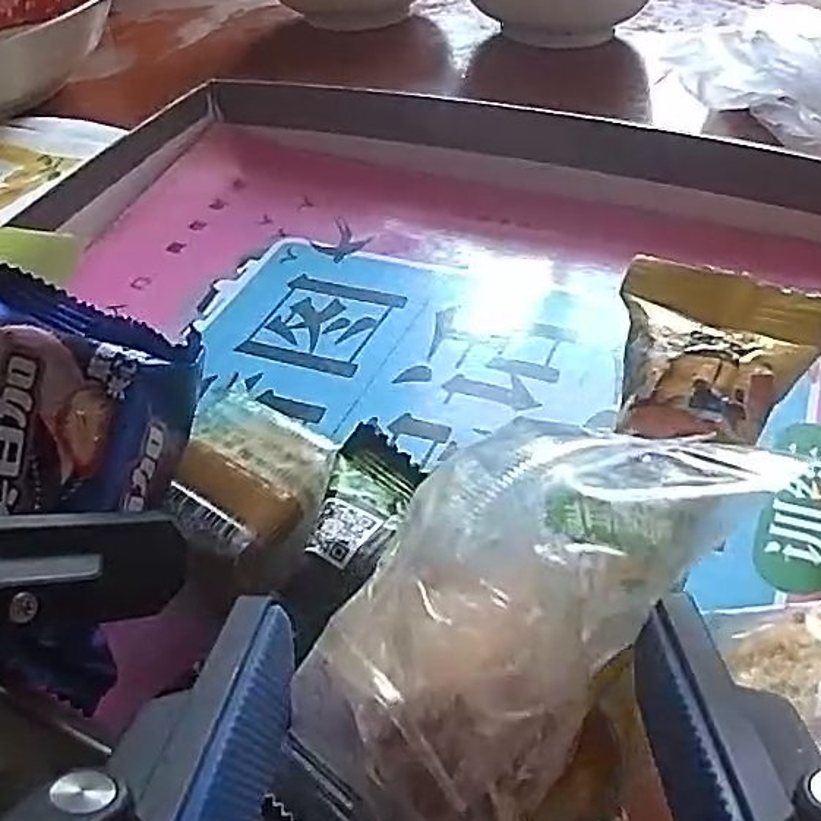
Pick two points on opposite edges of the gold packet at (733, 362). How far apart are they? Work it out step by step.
Actual size ~ 3.6 cm
Opposite edges: (624, 342), (805, 376)
Size in the image = sqrt((805 - 624)**2 + (376 - 342)**2) = 184 px
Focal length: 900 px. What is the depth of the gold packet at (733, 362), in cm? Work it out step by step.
Depth = focal length * actual size / size in the image = 900 * 3.6 / 184 = 17.6 cm
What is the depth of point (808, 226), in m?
0.264
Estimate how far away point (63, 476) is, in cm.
14.7
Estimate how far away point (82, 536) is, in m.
0.135
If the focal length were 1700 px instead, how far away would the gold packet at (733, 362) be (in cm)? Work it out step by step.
Depth = focal length * actual size / size in the image = 1700 * 3.6 / 184 = 33.3 cm
